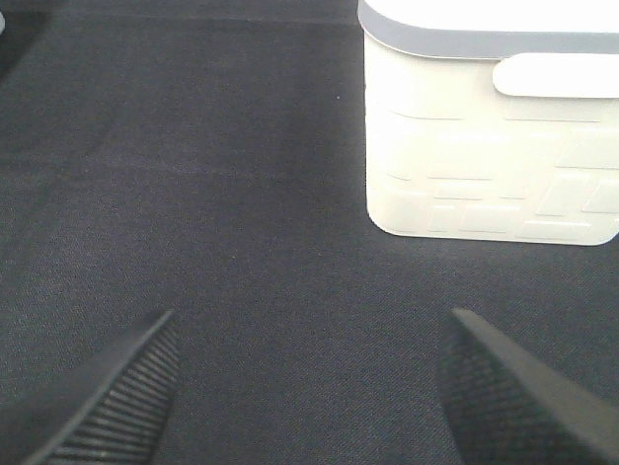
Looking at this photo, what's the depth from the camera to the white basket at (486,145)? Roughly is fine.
Maybe 12in.
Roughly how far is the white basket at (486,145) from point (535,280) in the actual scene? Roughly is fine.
That's roughly 5in.
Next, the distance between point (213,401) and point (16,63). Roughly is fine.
Close to 20in.
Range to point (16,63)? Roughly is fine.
About 23in from the camera.
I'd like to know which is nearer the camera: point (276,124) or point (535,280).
Point (535,280), I think.
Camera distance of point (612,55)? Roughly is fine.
9in from the camera.
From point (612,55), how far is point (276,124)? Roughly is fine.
I get 13in.
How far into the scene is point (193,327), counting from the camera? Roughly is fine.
That's 14in.
